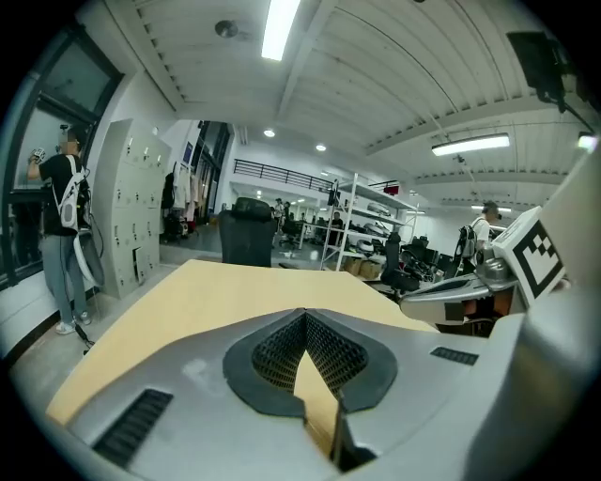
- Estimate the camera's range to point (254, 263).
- approx. 116.4 centimetres
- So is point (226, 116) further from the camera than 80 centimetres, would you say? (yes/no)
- yes
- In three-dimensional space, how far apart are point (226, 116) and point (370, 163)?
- approx. 293.4 centimetres
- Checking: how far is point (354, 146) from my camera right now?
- approx. 244.5 centimetres
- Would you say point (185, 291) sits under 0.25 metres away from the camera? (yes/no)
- no
